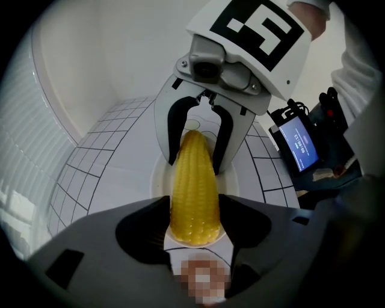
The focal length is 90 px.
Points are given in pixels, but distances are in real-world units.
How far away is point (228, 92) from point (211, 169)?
83 millimetres

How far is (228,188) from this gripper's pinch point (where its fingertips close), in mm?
42

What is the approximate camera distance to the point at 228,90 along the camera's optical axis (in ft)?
0.235

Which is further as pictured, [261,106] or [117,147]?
[117,147]

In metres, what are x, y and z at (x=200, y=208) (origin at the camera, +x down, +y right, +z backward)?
(0.050, 0.006, -0.073)

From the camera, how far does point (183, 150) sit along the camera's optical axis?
0.392 ft

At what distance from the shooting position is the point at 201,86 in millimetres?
76

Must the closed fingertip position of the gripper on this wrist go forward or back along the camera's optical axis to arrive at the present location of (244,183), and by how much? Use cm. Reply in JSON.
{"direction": "forward", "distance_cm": 2.3}

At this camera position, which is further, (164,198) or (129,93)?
(129,93)

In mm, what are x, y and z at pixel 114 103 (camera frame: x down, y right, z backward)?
(-243, -387, -329)

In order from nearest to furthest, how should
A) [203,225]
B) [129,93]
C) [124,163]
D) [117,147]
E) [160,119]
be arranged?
[203,225]
[160,119]
[124,163]
[117,147]
[129,93]

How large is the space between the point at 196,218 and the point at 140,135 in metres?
0.205

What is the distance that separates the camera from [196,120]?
9.28 inches

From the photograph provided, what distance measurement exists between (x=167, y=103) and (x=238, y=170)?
146 mm

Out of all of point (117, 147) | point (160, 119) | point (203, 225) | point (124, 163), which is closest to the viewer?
point (203, 225)

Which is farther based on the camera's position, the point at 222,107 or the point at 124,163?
the point at 124,163

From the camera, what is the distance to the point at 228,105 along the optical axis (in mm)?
80

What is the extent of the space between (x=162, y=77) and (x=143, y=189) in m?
0.412

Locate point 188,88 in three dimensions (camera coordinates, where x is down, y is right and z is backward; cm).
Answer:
(-6.4, -0.5, -7.8)

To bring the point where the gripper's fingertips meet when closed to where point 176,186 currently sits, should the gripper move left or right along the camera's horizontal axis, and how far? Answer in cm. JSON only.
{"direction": "left", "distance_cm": 2.6}

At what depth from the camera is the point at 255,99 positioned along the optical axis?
71 mm

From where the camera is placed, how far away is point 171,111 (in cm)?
9.1

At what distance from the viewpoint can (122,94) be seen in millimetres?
330

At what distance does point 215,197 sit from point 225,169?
4.4cm

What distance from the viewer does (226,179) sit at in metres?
0.128

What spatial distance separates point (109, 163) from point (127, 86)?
389 mm

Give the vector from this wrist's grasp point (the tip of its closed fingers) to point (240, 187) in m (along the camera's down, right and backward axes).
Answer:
(0.001, 0.067, -0.019)
